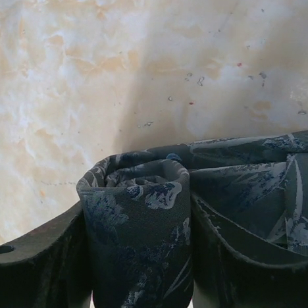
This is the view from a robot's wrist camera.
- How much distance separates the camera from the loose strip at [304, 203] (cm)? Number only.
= 11
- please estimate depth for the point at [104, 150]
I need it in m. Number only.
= 0.18
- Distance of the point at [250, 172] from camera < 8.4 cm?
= no
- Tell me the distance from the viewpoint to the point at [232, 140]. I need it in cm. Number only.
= 13
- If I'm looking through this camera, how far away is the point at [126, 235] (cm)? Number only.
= 10
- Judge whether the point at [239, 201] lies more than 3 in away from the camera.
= yes
